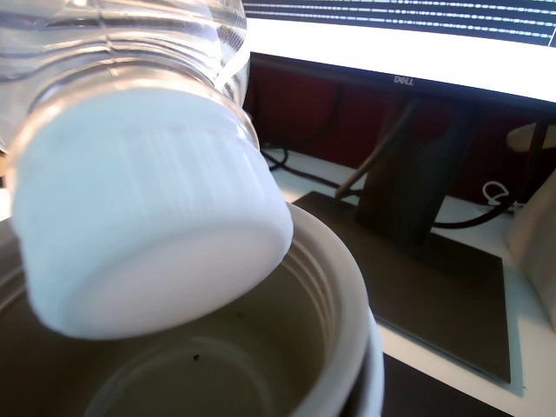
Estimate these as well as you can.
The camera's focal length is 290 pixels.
Input: Please determine whether the surface at (420, 327) is closer to the camera than the surface at (400, 368).
Output: No.
Input: the depth at the surface at (286, 61)? (Unit: mm) Number only.
Output: 243
Input: Is the surface at (360, 241) farther from the camera than the surface at (292, 65), or is it the other way around?
Output: surface at (360, 241)
Input: Looking at this photo, is the surface at (454, 266) or the surface at (513, 50) farther from where the picture was taken?
Output: surface at (454, 266)
